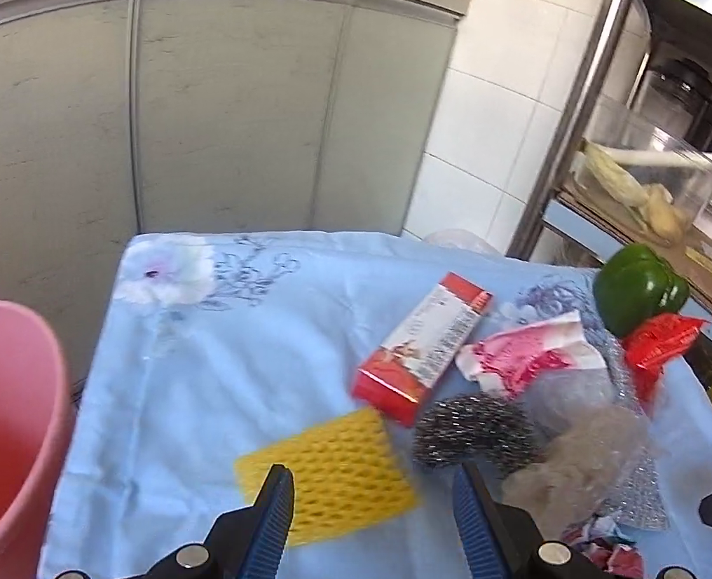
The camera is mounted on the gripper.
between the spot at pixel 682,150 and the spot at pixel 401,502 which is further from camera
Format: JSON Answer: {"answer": "spot at pixel 682,150"}
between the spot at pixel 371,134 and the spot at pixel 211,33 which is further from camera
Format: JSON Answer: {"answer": "spot at pixel 371,134"}
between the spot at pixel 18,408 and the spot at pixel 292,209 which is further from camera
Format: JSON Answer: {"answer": "spot at pixel 292,209"}
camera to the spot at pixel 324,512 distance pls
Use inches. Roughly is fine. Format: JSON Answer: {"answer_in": 7}
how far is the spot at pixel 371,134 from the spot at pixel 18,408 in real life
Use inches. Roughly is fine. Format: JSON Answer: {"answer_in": 33}
